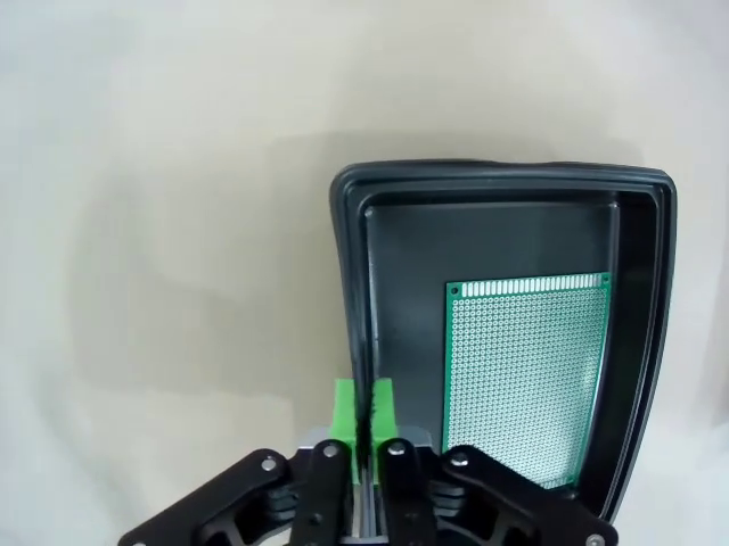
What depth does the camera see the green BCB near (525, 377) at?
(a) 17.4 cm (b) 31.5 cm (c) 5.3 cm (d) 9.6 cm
a
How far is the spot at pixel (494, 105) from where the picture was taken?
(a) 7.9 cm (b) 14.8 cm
b
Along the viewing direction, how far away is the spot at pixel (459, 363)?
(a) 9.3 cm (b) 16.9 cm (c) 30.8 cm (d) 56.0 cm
b
